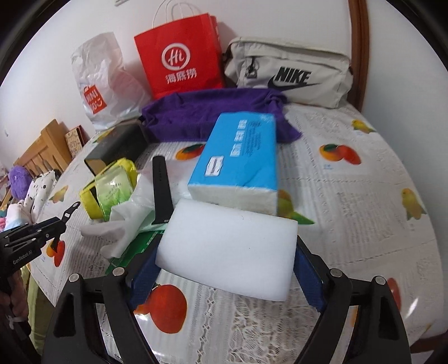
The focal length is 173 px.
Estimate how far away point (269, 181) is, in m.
0.156
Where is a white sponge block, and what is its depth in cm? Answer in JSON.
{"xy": [232, 229], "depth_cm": 9.9}
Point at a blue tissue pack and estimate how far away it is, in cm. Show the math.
Location: (241, 156)
Endpoints: (199, 157), (276, 165)
Size in the image = √((276 - 199)² + (165 - 157)²) = 77 px
Actual size ≈ 8.4 cm
Depth = focal length × actual size / size in the image = 173 × 8.4 / 77 = 18.9 cm
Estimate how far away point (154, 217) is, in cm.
17.7
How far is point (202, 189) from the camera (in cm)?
16.7
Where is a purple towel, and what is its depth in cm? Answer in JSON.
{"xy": [207, 112], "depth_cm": 38.8}
